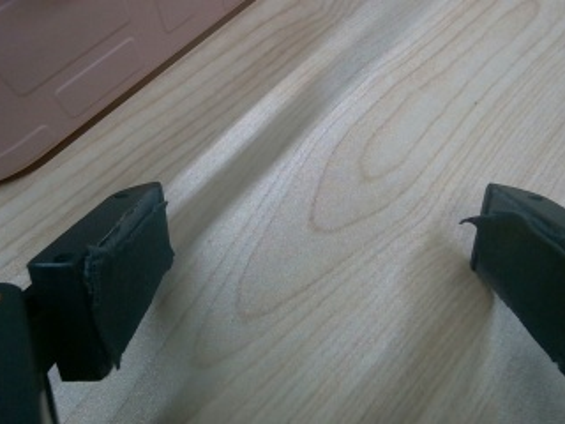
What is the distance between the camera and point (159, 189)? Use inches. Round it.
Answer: 3 in
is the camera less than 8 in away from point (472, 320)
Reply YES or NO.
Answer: YES
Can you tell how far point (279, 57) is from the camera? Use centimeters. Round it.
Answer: 13 cm
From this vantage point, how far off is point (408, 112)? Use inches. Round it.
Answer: 5 in
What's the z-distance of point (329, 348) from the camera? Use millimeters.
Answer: 91 mm
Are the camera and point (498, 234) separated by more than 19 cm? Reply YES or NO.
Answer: NO
